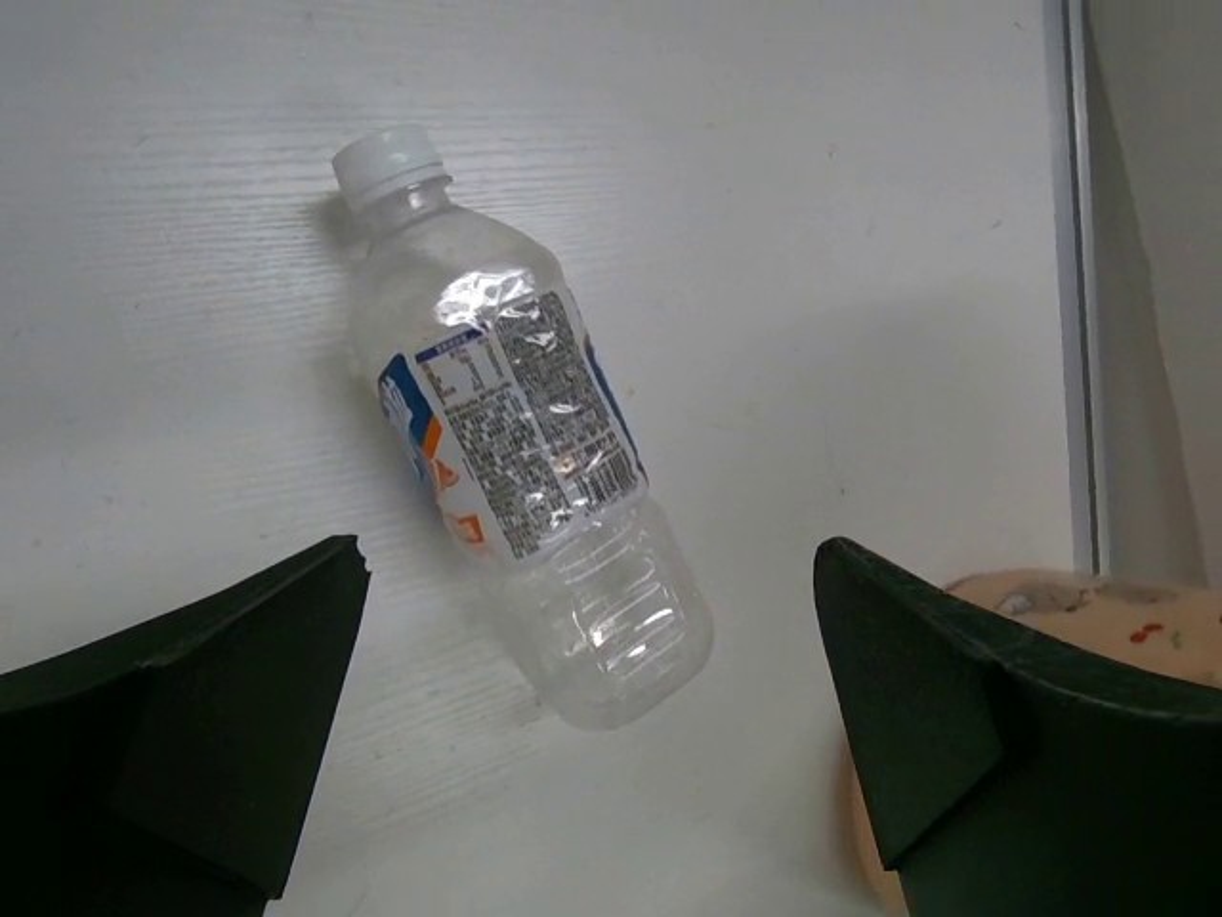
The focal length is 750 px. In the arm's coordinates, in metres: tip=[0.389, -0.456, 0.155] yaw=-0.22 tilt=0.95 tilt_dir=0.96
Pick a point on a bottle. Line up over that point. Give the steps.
Bottle: pixel (472, 348)
Going straight down, the gripper lands at: (471, 517)
Error right in the image ≈ -0.002 m
Error up in the image ≈ 0.048 m
Image right, in the arm's axes = (cos(yaw), sin(yaw)) = (cos(-0.22), sin(-0.22)) = (0.976, -0.218)
Image up, in the arm's axes = (-sin(yaw), cos(yaw)) = (0.218, 0.976)
Move = error right × image right + error up × image up = -0.002 × (0.976, -0.218) + 0.048 × (0.218, 0.976) = (0.009, 0.047) m
Target = tip + move = (0.389, -0.456) + (0.009, 0.047) = (0.398, -0.409) m
Length of the move = √(0.009² + 0.047²) = 0.048 m
Lined up before moving (within 0.02 m)? 0.048 ≥ 0.02, so no
